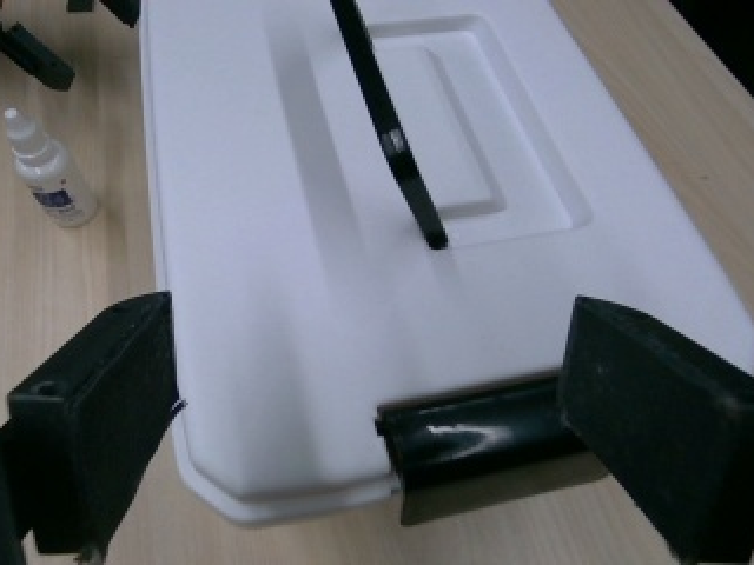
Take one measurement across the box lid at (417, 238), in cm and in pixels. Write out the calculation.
True size ≈ 17.6 cm
Edges: (157, 267), (684, 209)
Size in pixels = √((684 - 157)² + (267 - 209)²) = 530 px
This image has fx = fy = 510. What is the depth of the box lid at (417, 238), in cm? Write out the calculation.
Depth = focal length · true size / size in pixels = 510 · 17.6 / 530 = 16.9 cm
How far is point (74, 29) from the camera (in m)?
0.421
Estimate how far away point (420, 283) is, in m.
0.154
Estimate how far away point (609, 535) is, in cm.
25.8
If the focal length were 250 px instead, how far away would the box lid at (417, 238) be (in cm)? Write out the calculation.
Depth = focal length · true size / size in pixels = 250 · 17.6 / 530 = 8.3 cm
